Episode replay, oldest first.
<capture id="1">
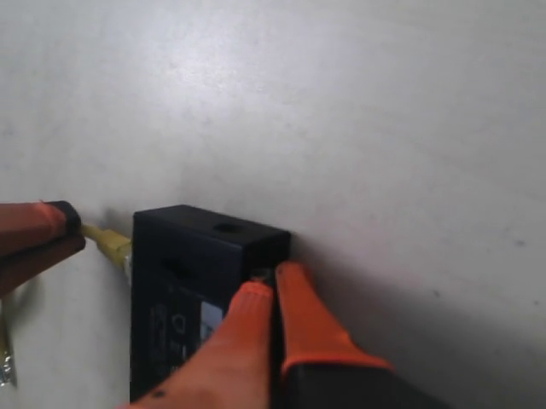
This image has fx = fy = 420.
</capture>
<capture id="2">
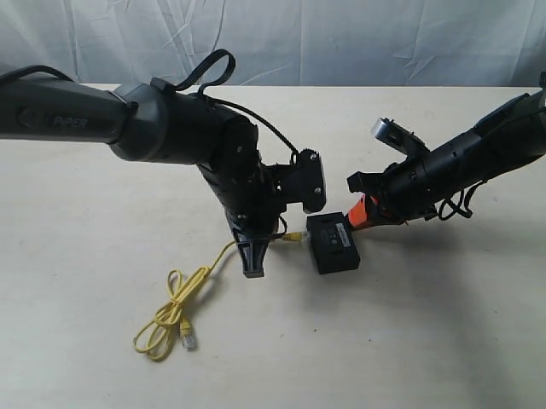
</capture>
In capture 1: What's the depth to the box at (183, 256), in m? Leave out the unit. 0.124
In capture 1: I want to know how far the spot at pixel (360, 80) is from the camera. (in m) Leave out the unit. 0.112
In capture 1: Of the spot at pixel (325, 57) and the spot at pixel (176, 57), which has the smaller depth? spot at pixel (325, 57)
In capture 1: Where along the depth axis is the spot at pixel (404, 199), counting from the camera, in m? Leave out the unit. 0.108
